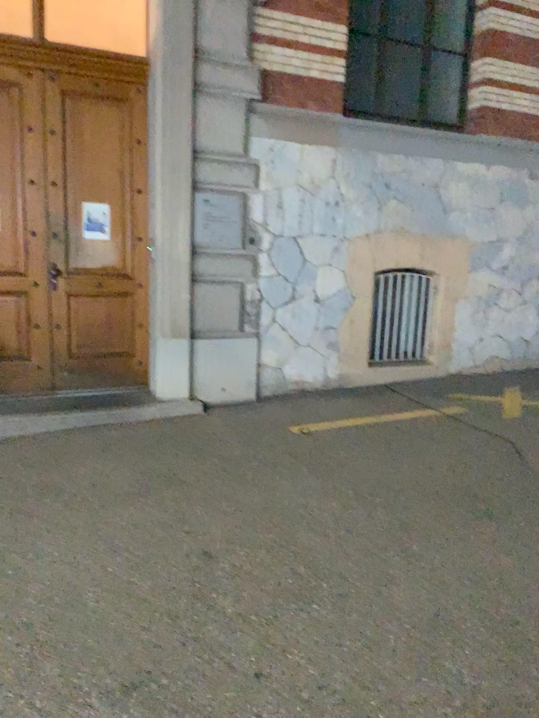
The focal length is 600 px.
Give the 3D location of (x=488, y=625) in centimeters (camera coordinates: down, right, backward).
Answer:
(115, 92, -249)

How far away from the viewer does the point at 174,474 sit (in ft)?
12.9

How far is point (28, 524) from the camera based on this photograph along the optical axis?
3.24 m

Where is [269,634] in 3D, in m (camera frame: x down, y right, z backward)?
(1.14, 0.00, -2.39)

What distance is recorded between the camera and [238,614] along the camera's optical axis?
2.52 m

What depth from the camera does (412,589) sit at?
272cm

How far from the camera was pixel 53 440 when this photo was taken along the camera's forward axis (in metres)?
4.55

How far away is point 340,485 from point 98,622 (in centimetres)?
181

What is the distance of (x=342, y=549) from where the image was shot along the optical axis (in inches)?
120

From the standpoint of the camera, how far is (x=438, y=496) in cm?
368

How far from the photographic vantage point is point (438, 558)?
9.80 ft

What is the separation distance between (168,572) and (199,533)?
393mm

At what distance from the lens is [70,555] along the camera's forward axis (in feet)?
9.68

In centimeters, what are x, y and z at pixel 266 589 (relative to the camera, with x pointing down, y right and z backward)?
(108, -1, -270)

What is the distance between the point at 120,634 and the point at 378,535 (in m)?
1.44

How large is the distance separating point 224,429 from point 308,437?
2.25ft
